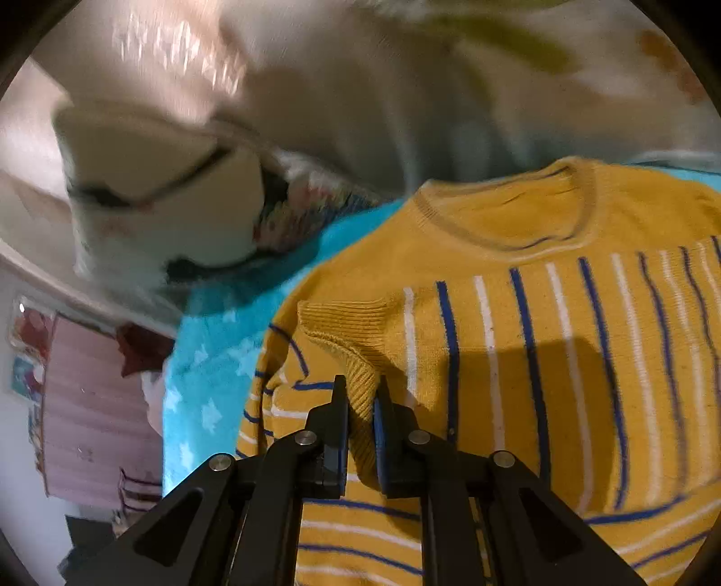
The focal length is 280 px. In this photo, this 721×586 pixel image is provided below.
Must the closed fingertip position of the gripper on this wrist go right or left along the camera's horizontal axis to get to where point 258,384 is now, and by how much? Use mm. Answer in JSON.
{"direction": "left", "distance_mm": 80}

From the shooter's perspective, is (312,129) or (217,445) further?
(217,445)

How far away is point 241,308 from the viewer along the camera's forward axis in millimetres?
320

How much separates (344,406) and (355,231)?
18.2 centimetres

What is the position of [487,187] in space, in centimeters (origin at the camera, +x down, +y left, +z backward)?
(-8.5, -9.3, -16.6)

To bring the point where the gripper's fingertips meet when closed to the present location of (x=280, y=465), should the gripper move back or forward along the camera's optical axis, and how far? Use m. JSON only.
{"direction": "back", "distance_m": 0.065}

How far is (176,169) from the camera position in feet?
0.47

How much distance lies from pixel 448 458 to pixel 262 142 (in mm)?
260

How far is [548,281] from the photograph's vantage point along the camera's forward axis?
115 mm

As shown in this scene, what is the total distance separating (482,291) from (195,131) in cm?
21.4

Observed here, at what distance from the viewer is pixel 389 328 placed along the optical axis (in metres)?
0.15

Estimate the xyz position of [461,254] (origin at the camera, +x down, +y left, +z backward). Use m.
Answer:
(-0.035, -0.066, -0.163)

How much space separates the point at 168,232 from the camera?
18.6 cm

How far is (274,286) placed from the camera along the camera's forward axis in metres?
0.29

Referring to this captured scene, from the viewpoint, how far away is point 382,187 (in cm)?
27.6

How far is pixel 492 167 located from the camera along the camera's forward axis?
0.649 ft

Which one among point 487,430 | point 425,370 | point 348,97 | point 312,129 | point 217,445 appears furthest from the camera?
point 217,445

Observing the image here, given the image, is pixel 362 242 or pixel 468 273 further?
pixel 362 242

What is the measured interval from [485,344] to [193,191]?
0.698 ft

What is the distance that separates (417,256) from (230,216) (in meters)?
0.15

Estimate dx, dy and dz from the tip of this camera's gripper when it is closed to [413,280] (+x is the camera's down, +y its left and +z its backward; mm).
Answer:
(-55, -35, -43)

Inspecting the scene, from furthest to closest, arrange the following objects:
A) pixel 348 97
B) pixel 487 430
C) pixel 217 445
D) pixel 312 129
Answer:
pixel 217 445, pixel 312 129, pixel 348 97, pixel 487 430

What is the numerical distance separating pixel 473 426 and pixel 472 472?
5.2 centimetres

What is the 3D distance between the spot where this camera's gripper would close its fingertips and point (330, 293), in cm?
9.5

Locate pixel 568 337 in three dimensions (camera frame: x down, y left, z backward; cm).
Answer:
(1.3, -10.0, -10.1)

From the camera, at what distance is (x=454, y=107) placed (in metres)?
0.15
